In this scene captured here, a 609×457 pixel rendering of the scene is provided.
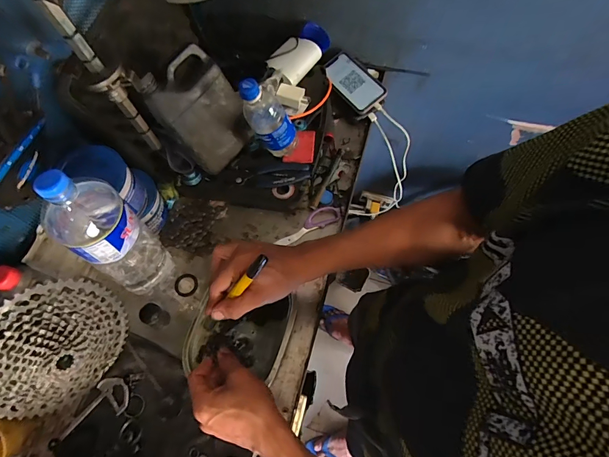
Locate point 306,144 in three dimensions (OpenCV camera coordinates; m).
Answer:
(0.003, -0.161, 0.674)

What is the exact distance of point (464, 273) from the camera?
1.424 ft

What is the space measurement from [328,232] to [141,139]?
371 mm

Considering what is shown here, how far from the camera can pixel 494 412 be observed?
0.838 feet

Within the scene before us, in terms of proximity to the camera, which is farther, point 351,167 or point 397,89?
point 397,89

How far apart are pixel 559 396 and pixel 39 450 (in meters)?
0.635

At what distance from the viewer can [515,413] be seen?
239 millimetres

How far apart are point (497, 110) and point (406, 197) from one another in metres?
0.413

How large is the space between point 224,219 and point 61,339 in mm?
322

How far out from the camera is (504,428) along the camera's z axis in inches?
9.39

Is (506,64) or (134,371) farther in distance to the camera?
(506,64)

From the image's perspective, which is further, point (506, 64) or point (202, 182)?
point (506, 64)

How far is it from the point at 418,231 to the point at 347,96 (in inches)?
17.17

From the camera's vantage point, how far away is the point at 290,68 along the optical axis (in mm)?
739

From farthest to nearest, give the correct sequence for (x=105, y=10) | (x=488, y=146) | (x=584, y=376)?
(x=488, y=146) > (x=105, y=10) > (x=584, y=376)

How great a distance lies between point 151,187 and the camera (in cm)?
60.4

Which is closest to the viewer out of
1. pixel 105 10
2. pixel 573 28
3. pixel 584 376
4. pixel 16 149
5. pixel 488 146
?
pixel 584 376

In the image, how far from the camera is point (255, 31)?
2.641ft

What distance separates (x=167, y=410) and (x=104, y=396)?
10.1cm

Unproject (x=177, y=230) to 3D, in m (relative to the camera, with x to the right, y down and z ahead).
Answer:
(-0.239, 0.004, 0.652)

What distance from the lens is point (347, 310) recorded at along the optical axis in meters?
1.398

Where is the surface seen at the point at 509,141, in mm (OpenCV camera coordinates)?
(525, -225, 939)

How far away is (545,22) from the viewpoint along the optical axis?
0.694 m
